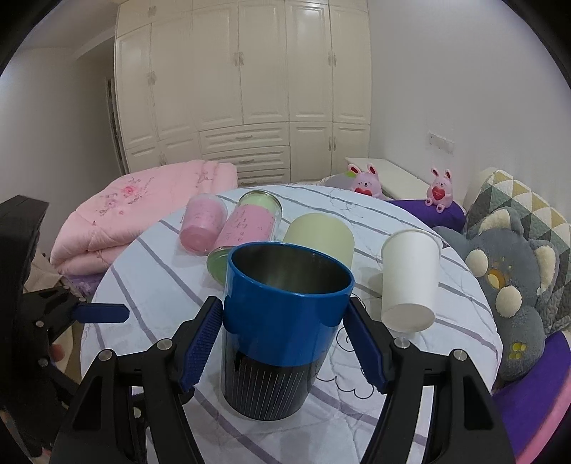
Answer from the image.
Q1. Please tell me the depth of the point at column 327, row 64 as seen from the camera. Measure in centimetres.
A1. 138.4 centimetres

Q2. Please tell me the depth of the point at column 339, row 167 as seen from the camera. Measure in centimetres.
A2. 198.7 centimetres

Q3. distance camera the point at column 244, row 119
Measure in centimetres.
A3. 163.9 centimetres

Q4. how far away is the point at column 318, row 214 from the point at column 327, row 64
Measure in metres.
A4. 1.941 metres

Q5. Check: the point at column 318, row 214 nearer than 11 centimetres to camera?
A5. nope

